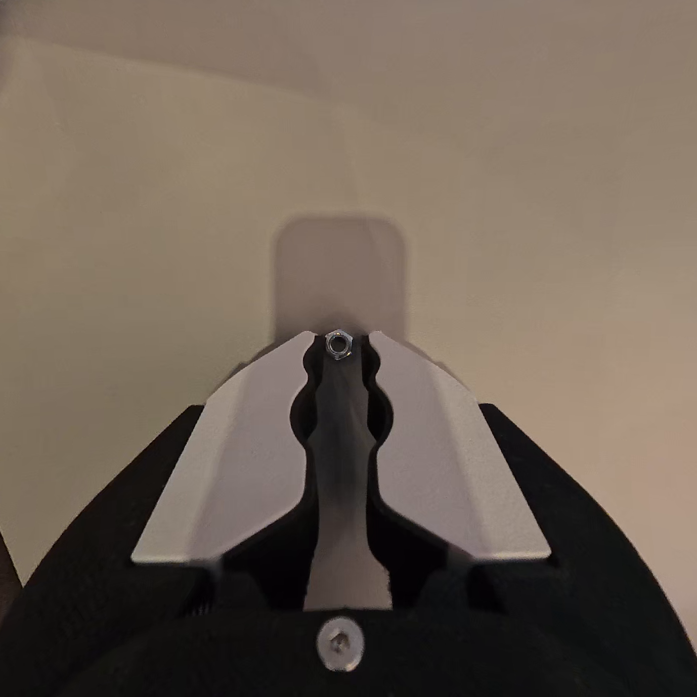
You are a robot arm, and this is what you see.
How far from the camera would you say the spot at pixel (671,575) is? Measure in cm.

14.6 centimeters.

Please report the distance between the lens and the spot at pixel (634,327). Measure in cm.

15.1 centimeters.

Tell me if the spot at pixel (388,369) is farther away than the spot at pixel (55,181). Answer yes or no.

No.

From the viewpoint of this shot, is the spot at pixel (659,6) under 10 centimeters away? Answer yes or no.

No.

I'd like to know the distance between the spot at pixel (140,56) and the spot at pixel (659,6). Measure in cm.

19.4 centimeters.

